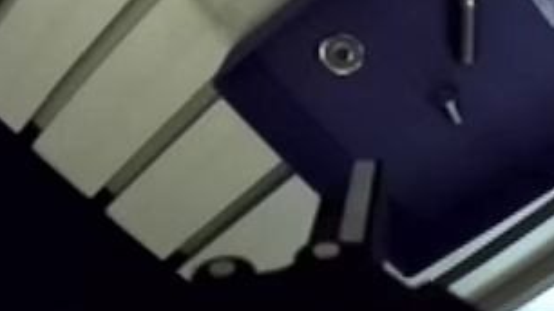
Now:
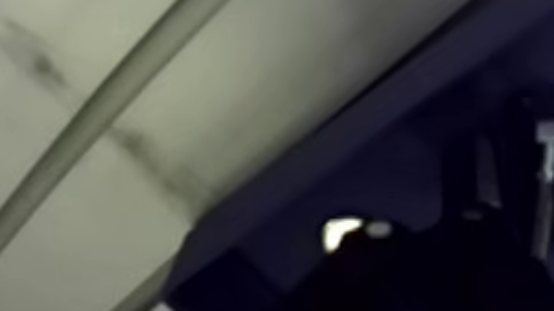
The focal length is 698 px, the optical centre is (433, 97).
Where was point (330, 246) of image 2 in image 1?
[326, 56]
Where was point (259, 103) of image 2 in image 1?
out of view
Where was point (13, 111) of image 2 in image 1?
out of view
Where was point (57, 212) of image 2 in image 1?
[134, 44]
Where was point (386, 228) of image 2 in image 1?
on the gripper
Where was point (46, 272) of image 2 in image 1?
[119, 93]
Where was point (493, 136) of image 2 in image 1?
out of view
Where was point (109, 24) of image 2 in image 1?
out of view
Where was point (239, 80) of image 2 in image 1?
out of view
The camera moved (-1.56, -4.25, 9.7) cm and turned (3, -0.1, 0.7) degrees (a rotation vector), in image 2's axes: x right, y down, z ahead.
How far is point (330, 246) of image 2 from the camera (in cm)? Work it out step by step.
Match in image 1: (326, 56)
Lens distortion: small
With the camera's turn undone = (326, 56) rotated by (-3, 0.1, -0.7) degrees = (327, 94)
Disparity in y = 94 − 246 = -152 px
Pixels from centre = 94 − 97 = -3 px
Depth = (focal length × move down − pixels from centre × move ahead) ÷ disparity = (698 × (-4.25) − (-3) × 9.7) ÷ (-152) = (-2966.5 − (-29.1)) ÷ (-152) = -2937.4 ÷ (-152) = 19.3 cm
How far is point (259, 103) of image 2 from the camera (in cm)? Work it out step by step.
Match in image 1: out of view, so can't triangulate
Depth by eye ≈ 17.9 cm
